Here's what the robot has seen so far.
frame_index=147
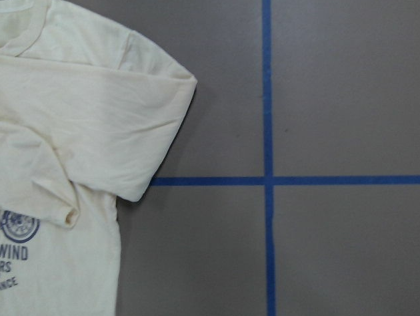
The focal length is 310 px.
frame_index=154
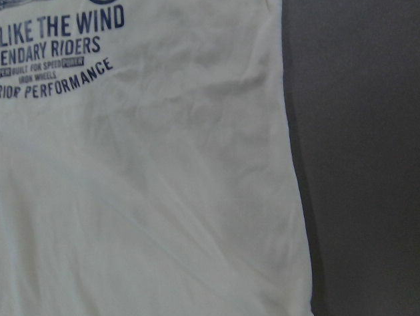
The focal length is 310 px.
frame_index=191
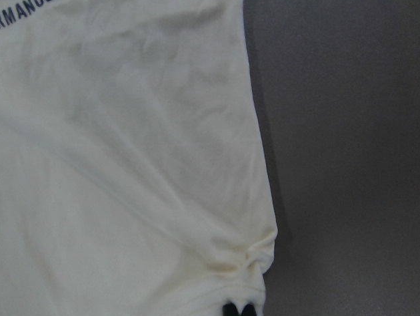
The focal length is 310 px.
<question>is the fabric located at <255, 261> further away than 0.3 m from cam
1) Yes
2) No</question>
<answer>2</answer>
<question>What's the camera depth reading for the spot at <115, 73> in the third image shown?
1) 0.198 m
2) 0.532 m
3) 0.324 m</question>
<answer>1</answer>
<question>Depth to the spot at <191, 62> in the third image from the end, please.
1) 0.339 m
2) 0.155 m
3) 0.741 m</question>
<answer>1</answer>
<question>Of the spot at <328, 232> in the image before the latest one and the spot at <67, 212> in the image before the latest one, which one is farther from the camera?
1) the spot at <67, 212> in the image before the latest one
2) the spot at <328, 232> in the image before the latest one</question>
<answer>1</answer>
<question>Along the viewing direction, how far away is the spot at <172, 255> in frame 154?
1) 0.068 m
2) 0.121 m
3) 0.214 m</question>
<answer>3</answer>
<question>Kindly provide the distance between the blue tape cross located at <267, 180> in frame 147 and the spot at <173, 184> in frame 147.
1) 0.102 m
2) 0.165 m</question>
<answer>1</answer>
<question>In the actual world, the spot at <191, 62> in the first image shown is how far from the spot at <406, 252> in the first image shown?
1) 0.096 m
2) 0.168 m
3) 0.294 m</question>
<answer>3</answer>
